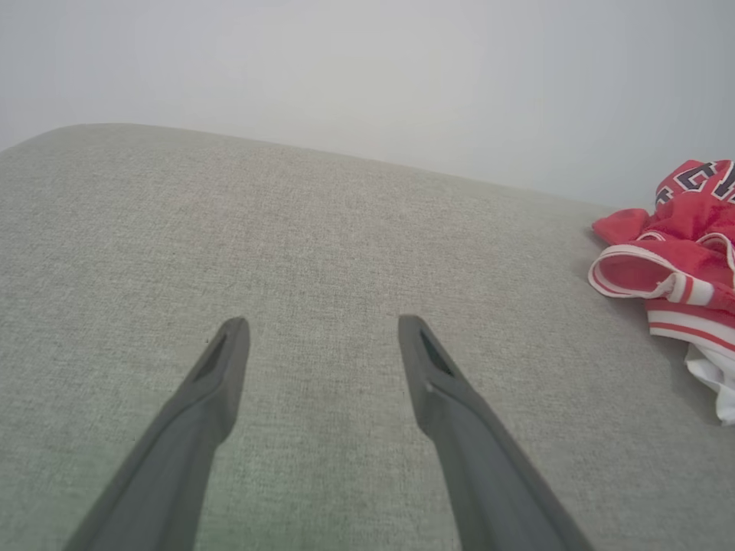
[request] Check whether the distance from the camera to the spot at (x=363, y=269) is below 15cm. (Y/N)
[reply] N
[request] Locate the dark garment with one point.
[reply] I'd need a view that shows the dark garment, and this one doesn't.
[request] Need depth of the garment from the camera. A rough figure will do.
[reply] around 26cm
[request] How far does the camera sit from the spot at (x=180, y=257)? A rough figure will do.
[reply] around 22cm
